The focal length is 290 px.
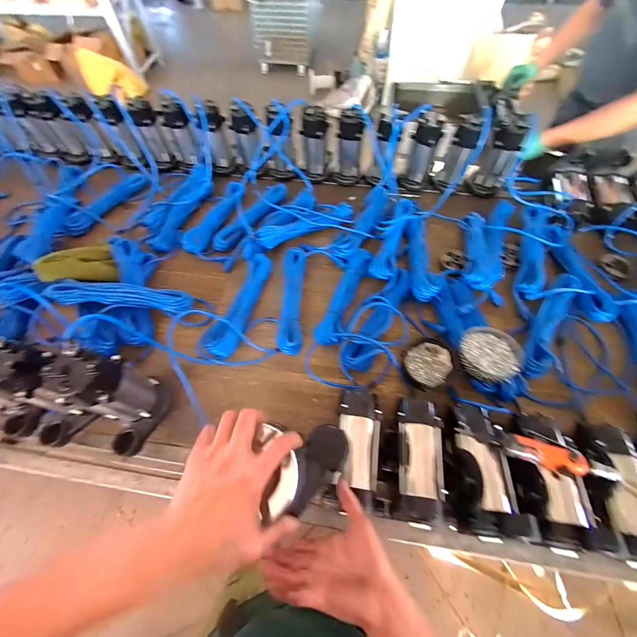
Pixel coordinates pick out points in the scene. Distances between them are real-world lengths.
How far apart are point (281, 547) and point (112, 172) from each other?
1385mm

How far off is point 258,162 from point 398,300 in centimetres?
67.7

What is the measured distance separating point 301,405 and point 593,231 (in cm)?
113.5

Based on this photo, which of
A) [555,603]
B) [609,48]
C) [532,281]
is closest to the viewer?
[532,281]

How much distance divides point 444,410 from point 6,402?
1007 mm

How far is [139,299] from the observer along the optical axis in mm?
793

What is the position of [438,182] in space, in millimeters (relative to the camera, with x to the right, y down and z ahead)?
(473, -536, 1133)

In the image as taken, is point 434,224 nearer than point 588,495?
No

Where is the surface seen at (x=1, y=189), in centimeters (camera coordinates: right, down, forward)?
(-126.3, -51.4, 114.7)

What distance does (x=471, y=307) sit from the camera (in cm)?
80.0

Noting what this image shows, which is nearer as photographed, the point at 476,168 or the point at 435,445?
the point at 435,445

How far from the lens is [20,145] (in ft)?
3.735

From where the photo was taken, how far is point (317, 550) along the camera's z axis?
39.5 cm

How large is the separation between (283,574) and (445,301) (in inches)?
28.70

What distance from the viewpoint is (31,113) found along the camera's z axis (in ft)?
3.713

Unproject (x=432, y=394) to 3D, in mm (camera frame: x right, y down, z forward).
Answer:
(282, 188, 709)

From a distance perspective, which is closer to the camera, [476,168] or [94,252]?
[94,252]

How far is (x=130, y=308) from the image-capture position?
2.568ft

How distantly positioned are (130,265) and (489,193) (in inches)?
50.03

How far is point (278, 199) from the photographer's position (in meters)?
1.069

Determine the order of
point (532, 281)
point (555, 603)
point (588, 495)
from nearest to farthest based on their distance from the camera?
point (588, 495)
point (532, 281)
point (555, 603)

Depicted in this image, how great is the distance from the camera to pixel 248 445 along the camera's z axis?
0.964ft

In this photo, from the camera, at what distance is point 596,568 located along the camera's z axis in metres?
0.565
